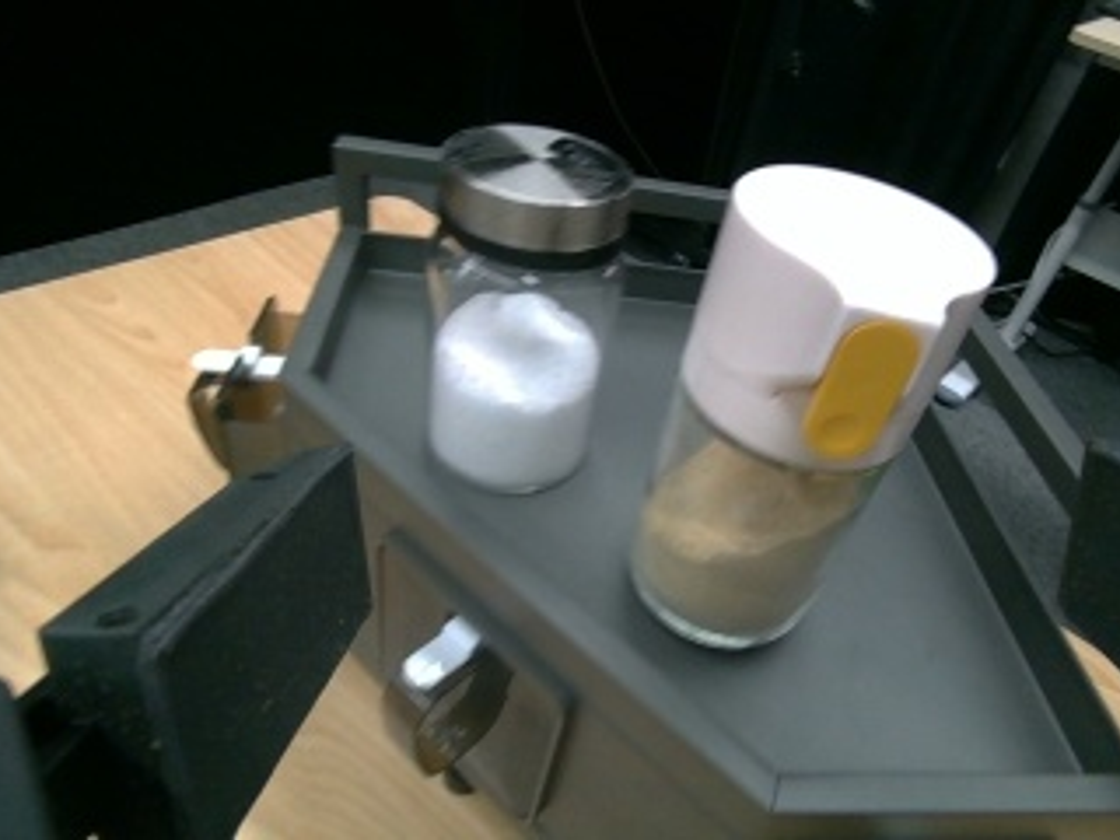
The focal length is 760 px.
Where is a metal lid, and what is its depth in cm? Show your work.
Location: (533, 187)
Edge pixels: (439, 189), (628, 189)
Span in the image = 628 - 439 = 189 px
Physical span: about 5.0 cm
Distance from the camera = focal length * physical span / span in the image = 760 * 5.0 / 189 = 20.1 cm
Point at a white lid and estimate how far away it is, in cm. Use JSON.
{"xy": [852, 271], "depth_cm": 14.5}
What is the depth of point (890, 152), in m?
2.200
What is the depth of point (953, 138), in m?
2.174
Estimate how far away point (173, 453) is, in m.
0.384
